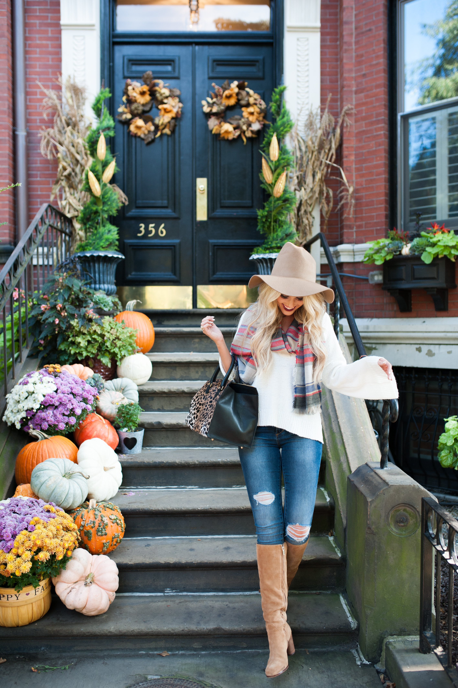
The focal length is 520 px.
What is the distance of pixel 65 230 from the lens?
5.20 metres

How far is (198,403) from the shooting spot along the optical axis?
91.7 inches

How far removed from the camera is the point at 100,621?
99.0 inches

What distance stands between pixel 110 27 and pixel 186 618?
5727mm

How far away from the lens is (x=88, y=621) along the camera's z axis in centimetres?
251

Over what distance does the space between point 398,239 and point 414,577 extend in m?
3.32

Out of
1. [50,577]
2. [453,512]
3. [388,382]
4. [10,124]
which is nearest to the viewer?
[388,382]

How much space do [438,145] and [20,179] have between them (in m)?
4.29

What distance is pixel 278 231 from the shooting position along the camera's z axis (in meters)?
5.08

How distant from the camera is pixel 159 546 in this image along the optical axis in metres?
2.95

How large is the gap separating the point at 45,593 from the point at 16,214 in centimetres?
416

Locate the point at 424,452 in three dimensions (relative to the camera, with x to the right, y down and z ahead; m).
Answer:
(1.98, 1.10, 5.23)

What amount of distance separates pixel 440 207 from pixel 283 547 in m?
4.03

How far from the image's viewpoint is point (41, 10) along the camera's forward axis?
5520mm

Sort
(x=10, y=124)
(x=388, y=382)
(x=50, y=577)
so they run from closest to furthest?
(x=388, y=382) < (x=50, y=577) < (x=10, y=124)

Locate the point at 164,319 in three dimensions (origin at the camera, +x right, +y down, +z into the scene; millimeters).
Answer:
(-665, -251, 5289)

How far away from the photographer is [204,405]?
2281 mm

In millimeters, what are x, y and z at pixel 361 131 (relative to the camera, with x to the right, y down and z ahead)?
(1386, -2215, 5387)

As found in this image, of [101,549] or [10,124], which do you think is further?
[10,124]

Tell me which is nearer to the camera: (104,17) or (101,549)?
(101,549)

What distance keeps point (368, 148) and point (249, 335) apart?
154 inches

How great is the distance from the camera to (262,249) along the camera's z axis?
5031mm

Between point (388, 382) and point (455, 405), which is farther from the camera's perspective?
point (455, 405)
